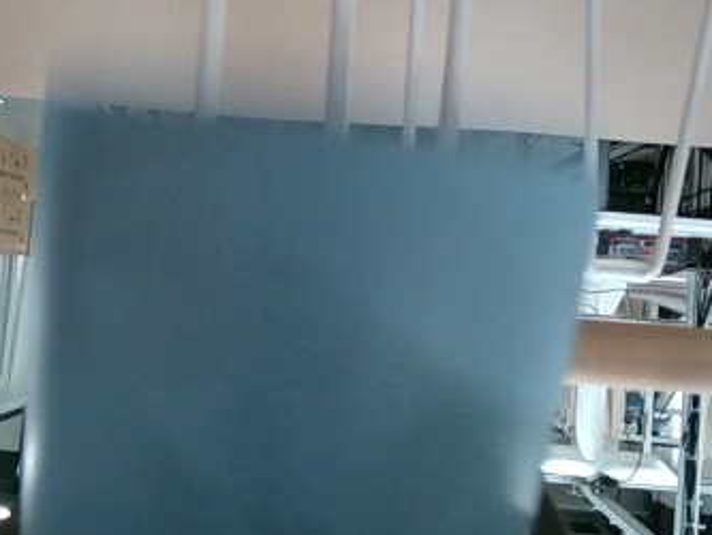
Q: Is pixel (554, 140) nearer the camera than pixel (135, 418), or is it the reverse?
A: pixel (135, 418)
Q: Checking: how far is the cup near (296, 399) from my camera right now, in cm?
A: 9.4 cm
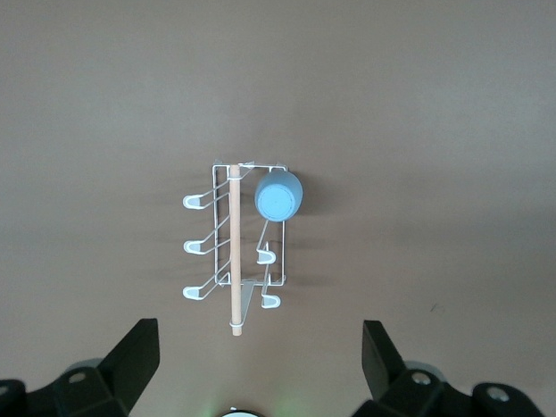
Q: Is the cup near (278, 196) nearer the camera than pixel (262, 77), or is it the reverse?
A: the cup near (278, 196)
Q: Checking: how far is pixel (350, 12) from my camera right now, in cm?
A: 57.8 cm
